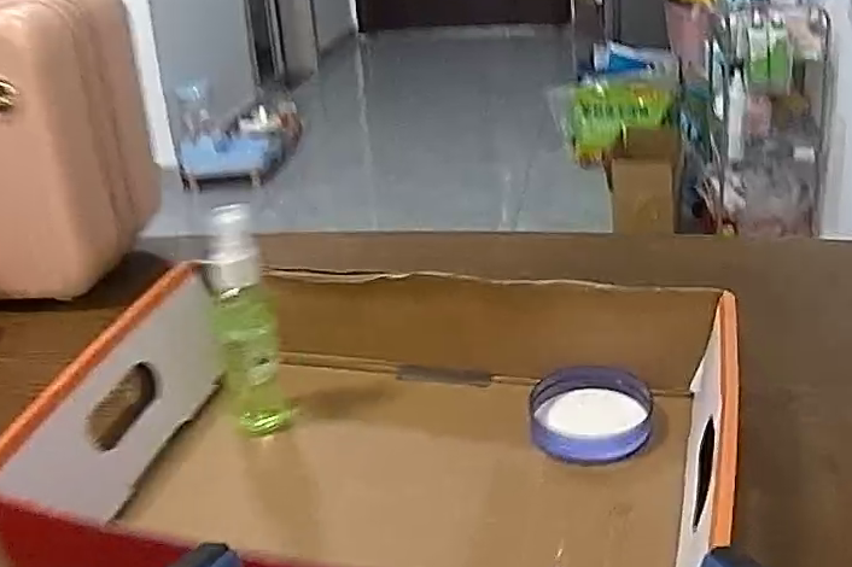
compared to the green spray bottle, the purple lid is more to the right in this shot.
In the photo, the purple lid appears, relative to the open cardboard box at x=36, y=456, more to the right.
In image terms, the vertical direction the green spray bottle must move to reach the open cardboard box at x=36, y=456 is down.
